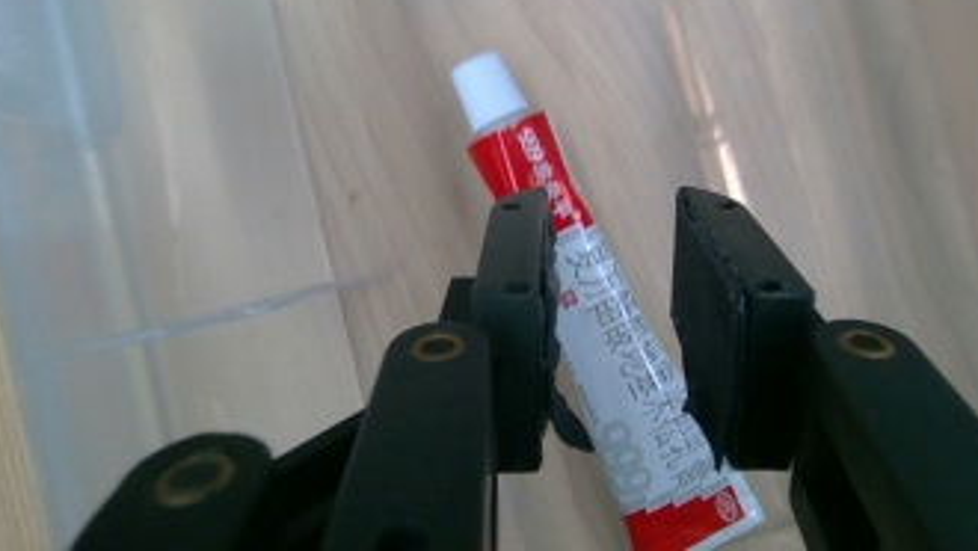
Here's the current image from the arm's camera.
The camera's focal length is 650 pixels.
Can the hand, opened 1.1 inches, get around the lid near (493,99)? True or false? true
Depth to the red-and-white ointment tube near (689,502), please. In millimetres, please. 156
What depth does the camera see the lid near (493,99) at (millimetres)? 151
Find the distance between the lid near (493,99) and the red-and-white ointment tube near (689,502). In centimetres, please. 10.8
